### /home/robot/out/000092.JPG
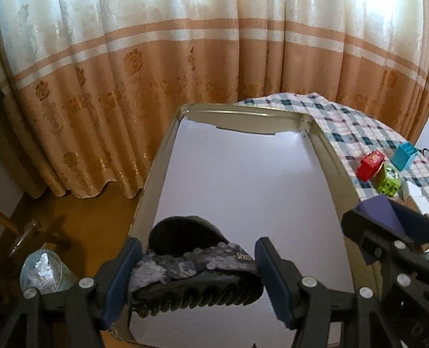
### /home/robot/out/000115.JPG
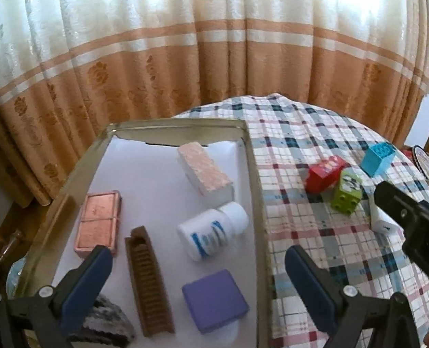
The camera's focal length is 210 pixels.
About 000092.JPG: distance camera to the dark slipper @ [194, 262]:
10 centimetres
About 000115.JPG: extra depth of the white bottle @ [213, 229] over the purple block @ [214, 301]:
3 centimetres
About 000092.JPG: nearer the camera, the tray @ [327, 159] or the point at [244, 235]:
The point at [244, 235]
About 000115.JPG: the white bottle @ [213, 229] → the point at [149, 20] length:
59 centimetres
